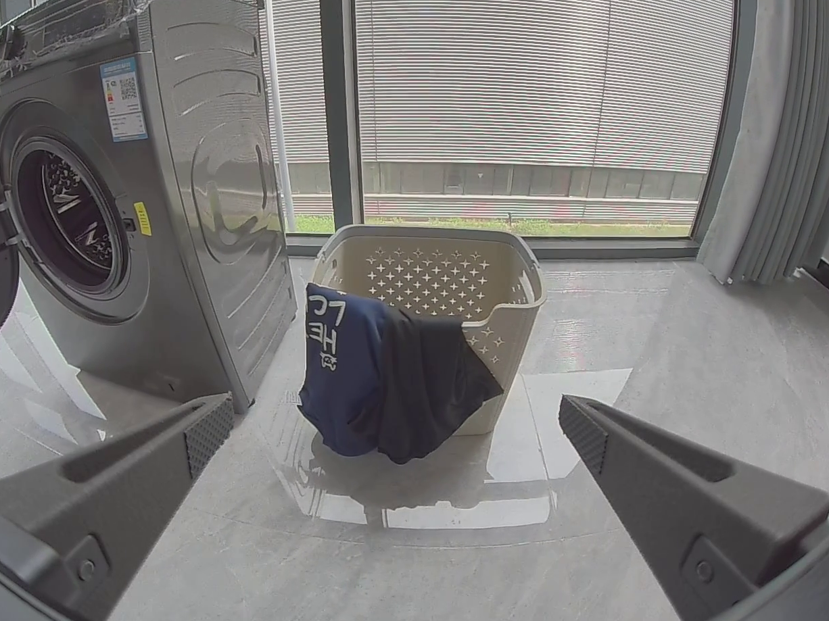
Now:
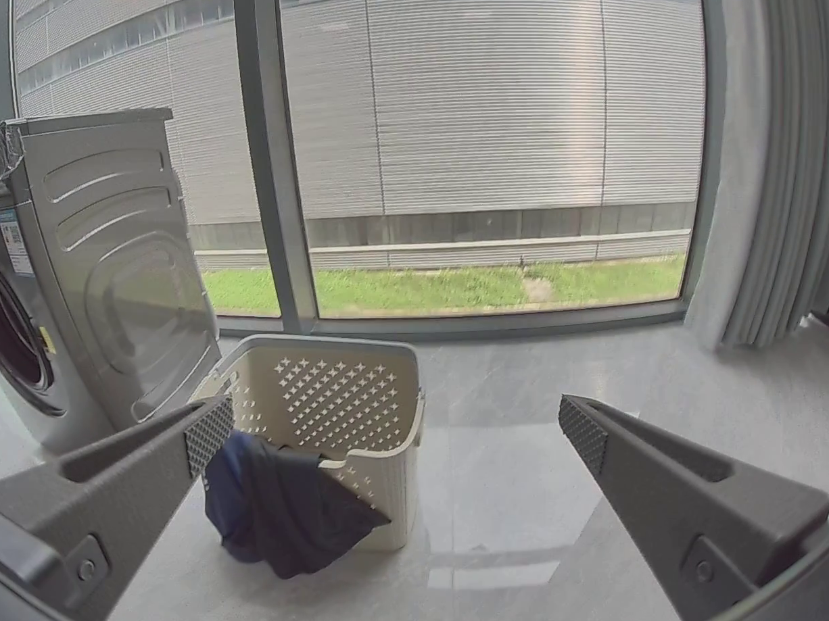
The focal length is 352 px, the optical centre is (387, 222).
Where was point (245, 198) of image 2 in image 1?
[300, 110]
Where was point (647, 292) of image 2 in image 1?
[663, 230]
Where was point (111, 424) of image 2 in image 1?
[201, 316]
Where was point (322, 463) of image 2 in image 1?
[463, 324]
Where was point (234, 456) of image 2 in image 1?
[375, 323]
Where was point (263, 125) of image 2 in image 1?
[339, 32]
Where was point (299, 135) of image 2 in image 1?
[363, 49]
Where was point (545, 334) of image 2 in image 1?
[576, 257]
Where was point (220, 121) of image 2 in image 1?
[279, 31]
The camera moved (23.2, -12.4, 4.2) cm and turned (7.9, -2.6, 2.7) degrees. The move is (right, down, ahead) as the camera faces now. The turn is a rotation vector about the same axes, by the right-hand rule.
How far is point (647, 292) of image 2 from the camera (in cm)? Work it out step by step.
In image 1: (663, 230)
Lens distortion: too large to triangulate
Depth ≈ 113.9 cm
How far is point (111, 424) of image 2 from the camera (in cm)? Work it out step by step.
In image 1: (201, 316)
Lens distortion: too large to triangulate
Depth ≈ 48.8 cm
